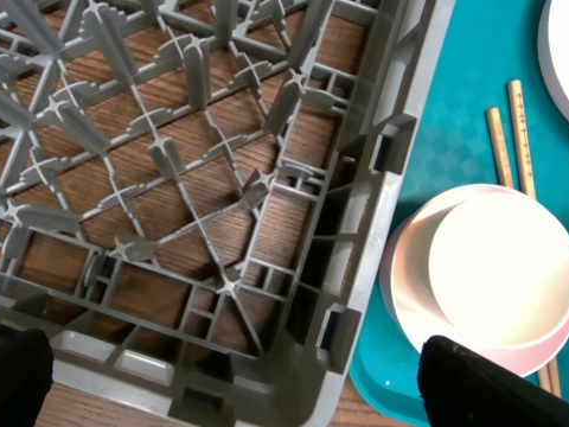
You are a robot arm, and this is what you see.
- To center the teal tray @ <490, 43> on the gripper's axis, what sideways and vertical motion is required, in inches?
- Move 7.6in right and 2.4in up.
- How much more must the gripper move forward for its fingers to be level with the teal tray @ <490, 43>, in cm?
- The teal tray @ <490, 43> is 24.9cm ahead.
